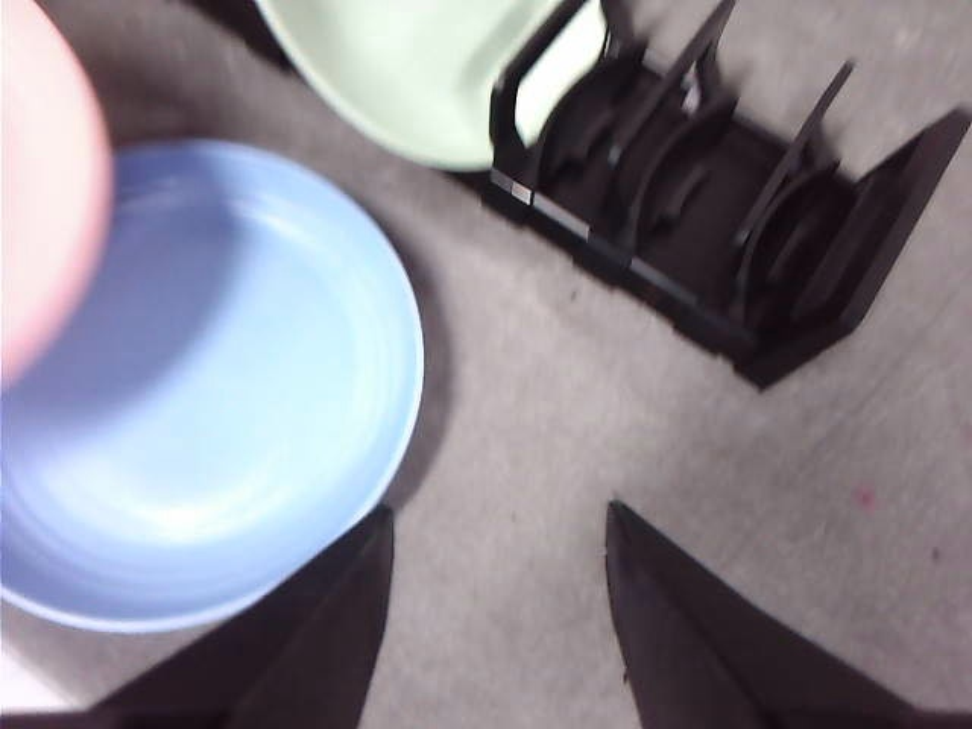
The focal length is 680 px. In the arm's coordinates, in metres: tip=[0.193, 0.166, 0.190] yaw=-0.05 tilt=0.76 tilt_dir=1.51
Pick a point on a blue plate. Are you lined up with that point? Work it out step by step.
Blue plate: at (214, 421)
Spot straight below the gripper: (488, 593)
Error right in the image ≈ -0.116 m
Error up in the image ≈ 0.066 m
Image right, in the arm's axes = (cos(yaw), sin(yaw)) = (cos(-0.05), sin(-0.05)) = (0.999, -0.050)
Image up, in the arm's axes = (-sin(yaw), cos(yaw)) = (0.050, 0.999)
Move = error right · image right + error up · image up = -0.116 · (0.999, -0.050) + 0.066 · (0.050, 0.999) = (-0.113, 0.072) m
Target = tip + move = (0.193, 0.166) + (-0.113, 0.072) = (0.080, 0.238) m
Distance to move = √((-0.113)² + 0.072²) = 0.134 m
Lined up (within 0.02 m)? 0.134 ≥ 0.02, so no
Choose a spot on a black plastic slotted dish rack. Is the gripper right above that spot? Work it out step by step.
Black plastic slotted dish rack: at (795, 236)
Spot straight below the gripper: (488, 593)
Error right in the image ≈ 0.146 m
Error up in the image ≈ 0.166 m
Image right, in the arm's axes = (cos(yaw), sin(yaw)) = (cos(-0.05), sin(-0.05)) = (0.999, -0.050)
Image up, in the arm's axes = (-sin(yaw), cos(yaw)) = (0.050, 0.999)
Move = error right · image right + error up · image up = 0.146 · (0.999, -0.050) + 0.166 · (0.050, 0.999) = (0.154, 0.159) m
Target = tip + move = (0.193, 0.166) + (0.154, 0.159) = (0.347, 0.325) m
Distance to move = √(0.154² + 0.159²) = 0.221 m
Lined up (within 0.02 m)? 0.221 ≥ 0.02, so no
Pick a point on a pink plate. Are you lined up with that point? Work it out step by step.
Pink plate: at (55, 140)
Spot straight below the gripper: (488, 593)
Error right in the image ≈ -0.167 m
Error up in the image ≈ 0.154 m
Image right, in the arm's axes = (cos(yaw), sin(yaw)) = (cos(-0.05), sin(-0.05)) = (0.999, -0.050)
Image up, in the arm's axes = (-sin(yaw), cos(yaw)) = (0.050, 0.999)
Move = error right · image right + error up · image up = -0.167 · (0.999, -0.050) + 0.154 · (0.050, 0.999) = (-0.159, 0.162) m
Target = tip + move = (0.193, 0.166) + (-0.159, 0.162) = (0.034, 0.328) m
Distance to move = √((-0.159)² + 0.162²) = 0.227 m
Lined up (within 0.02 m)? 0.227 ≥ 0.02, so no
